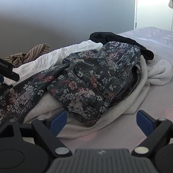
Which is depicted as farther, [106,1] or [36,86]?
[106,1]

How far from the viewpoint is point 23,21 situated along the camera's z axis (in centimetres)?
122.1

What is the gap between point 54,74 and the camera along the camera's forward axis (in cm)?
35.3

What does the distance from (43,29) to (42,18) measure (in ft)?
0.427

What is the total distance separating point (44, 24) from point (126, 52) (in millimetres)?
1271

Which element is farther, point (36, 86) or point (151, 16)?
point (151, 16)

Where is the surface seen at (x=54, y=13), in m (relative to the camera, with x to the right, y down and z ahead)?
(-0.398, -0.834, 1.388)

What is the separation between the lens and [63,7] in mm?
1421

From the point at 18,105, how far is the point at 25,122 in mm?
63

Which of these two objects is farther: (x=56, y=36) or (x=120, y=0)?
(x=120, y=0)

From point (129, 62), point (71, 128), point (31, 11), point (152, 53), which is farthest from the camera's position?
point (31, 11)

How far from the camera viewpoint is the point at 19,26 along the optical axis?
1220mm

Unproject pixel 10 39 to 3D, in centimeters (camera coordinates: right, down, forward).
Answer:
(-82.2, -47.6, 122.7)

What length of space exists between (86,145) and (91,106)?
103 mm

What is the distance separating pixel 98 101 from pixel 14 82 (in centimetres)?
27.9

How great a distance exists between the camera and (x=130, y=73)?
0.412 meters

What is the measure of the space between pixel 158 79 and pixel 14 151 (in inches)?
20.84

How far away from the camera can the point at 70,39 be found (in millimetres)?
1709

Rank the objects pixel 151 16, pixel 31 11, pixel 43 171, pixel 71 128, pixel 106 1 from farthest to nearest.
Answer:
pixel 151 16, pixel 106 1, pixel 31 11, pixel 71 128, pixel 43 171

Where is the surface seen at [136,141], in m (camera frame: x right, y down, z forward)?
(0.124, 0.143, 0.312)

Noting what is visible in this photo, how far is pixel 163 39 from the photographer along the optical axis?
979mm

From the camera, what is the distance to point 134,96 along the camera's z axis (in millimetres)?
390

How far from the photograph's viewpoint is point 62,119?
0.123 m
